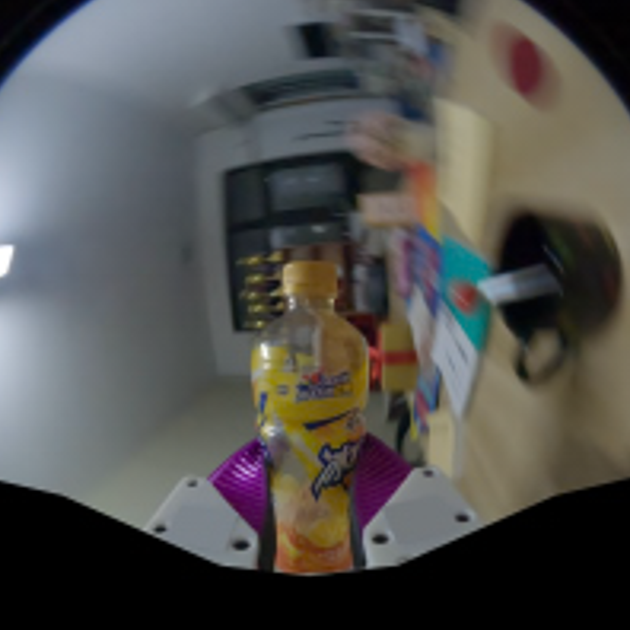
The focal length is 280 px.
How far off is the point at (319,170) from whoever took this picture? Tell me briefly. From the lens, the point at (319,170) is about 3287 millimeters away.
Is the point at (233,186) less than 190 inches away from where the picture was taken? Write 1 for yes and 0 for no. 1
